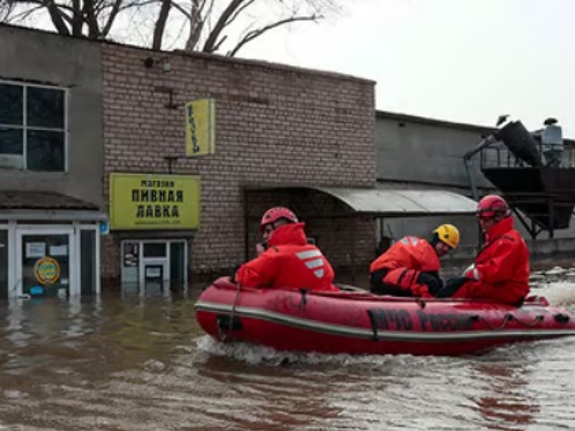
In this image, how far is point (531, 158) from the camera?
26.0m

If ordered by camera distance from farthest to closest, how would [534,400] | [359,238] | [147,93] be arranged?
[359,238]
[147,93]
[534,400]

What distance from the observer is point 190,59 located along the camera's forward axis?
18.4m

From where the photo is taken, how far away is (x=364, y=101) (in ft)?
72.0

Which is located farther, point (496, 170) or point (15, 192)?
point (496, 170)

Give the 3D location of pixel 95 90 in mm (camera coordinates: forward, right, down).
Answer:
(17127, -3714, -2404)

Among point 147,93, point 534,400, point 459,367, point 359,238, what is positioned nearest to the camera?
point 534,400

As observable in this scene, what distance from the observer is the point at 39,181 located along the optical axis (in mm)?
16226

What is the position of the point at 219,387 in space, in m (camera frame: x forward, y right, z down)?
(6.53, -0.51, 1.29)

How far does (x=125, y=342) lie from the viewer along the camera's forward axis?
30.2 ft

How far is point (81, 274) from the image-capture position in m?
15.8

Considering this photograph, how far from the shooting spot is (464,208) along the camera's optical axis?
18.6 metres

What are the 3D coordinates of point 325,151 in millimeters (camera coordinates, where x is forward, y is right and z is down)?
(20859, 895, -1523)

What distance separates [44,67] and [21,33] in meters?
0.72

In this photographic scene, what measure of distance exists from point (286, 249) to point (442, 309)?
5.16 ft

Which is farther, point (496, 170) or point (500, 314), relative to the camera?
point (496, 170)

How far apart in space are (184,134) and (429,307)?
1084cm

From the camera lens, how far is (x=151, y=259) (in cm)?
1754

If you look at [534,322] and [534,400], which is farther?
[534,322]

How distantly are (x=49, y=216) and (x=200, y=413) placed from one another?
398 inches

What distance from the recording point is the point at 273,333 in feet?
25.5

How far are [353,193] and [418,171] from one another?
6283mm

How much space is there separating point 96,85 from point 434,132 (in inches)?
434
